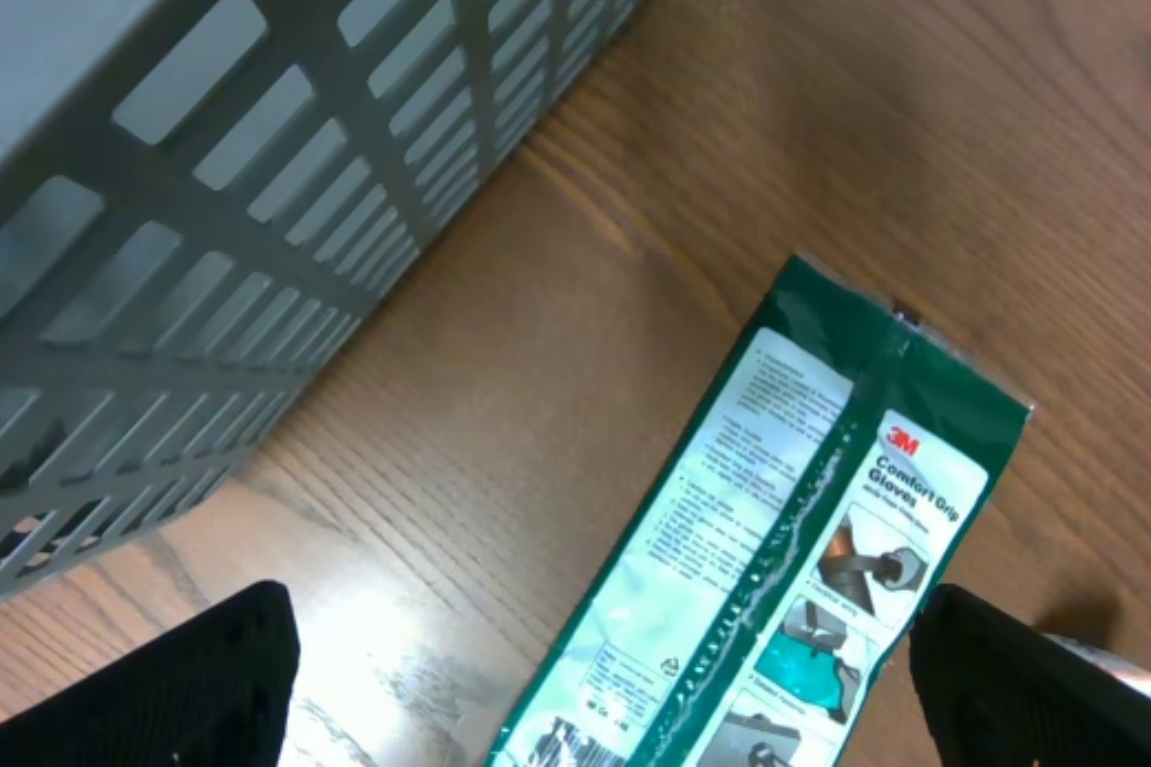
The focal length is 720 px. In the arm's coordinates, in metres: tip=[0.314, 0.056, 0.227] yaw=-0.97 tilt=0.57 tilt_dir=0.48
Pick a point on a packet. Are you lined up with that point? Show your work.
Packet: pixel (847, 443)
Going straight down, the gripper lands at: (555, 501)
Error right in the picture ≈ 0.133 m
Error up in the picture ≈ 0.028 m
Picture right, in the arm's axes = (cos(yaw), sin(yaw)) = (cos(-0.97), sin(-0.97)) = (0.565, -0.825)
Picture up, in the arm's axes = (-sin(yaw), cos(yaw)) = (0.825, 0.565)
Move = error right × picture right + error up × picture up = 0.133 × (0.565, -0.825) + 0.028 × (0.825, 0.565) = (0.098, -0.094) m
Goal = tip + move = (0.314, 0.056) + (0.098, -0.094) = (0.412, -0.038) m
Length of the move = √(0.098² + (-0.094)²) = 0.136 m
Lined up (within 0.02 m)? 0.136 ≥ 0.02, so no
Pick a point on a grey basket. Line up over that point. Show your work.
Grey basket: pixel (144, 261)
Going straight down, the gripper lands at: (555, 501)
Error right in the picture ≈ -0.079 m
Error up in the picture ≈ 0.055 m
Picture right, in the arm's axes = (cos(yaw), sin(yaw)) = (cos(-0.97), sin(-0.97)) = (0.565, -0.825)
Picture up, in the arm's axes = (-sin(yaw), cos(yaw)) = (0.825, 0.565)
Move = error right × picture right + error up × picture up = -0.079 × (0.565, -0.825) + 0.055 × (0.825, 0.565) = (0.001, 0.096) m
Goal = tip + move = (0.314, 0.056) + (0.001, 0.096) = (0.315, 0.152) m
Length of the move = √(0.001² + 0.096²) = 0.096 m
Already lined up (within 0.02 m)? 0.096 ≥ 0.02, so no
